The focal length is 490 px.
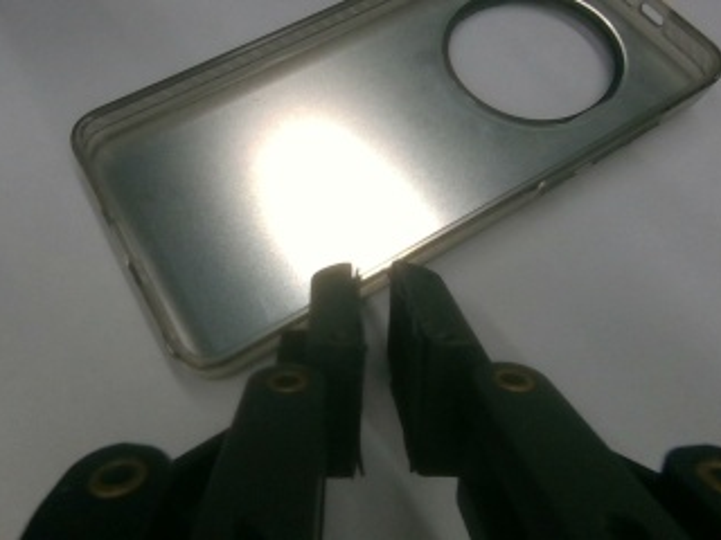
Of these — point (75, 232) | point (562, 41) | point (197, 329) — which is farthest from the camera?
point (562, 41)

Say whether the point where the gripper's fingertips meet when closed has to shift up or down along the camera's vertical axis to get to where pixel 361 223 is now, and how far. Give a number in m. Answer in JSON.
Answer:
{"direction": "up", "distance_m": 0.019}

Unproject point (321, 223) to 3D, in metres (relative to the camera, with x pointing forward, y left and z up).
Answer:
(0.110, 0.009, 0.010)

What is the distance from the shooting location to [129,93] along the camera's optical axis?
0.439ft

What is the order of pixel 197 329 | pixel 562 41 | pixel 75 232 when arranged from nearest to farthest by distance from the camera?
pixel 197 329 < pixel 75 232 < pixel 562 41

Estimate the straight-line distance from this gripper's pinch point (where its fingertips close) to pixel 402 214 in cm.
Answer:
2.3

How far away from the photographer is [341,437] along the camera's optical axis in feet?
0.237

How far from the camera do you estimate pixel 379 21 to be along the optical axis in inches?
5.85

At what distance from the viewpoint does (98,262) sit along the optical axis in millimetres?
117

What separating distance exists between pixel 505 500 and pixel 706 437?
80 millimetres

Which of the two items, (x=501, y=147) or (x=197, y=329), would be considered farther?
(x=501, y=147)

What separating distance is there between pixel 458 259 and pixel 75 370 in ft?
0.309

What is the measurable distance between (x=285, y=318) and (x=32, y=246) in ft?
0.237

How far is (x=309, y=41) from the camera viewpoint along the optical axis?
14.0 cm

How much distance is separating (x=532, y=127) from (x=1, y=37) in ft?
0.529

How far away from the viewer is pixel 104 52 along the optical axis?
0.468 ft

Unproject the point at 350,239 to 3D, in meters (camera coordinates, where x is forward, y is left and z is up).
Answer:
(0.109, 0.002, 0.007)

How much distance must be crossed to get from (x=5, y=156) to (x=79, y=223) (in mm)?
32

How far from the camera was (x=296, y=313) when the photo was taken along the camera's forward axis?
0.099 metres

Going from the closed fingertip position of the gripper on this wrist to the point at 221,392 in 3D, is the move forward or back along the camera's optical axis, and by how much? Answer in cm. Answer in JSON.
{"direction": "back", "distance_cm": 1.9}

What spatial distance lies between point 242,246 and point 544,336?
0.074m

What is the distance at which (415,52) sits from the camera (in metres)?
0.148

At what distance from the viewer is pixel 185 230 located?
107 millimetres

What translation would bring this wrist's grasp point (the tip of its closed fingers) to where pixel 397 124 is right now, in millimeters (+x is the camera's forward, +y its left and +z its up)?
(15, -8, 46)

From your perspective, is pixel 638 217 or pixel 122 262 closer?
pixel 122 262

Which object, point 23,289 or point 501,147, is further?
point 501,147

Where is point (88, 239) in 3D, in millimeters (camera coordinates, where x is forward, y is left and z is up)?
(120, 69, 8)
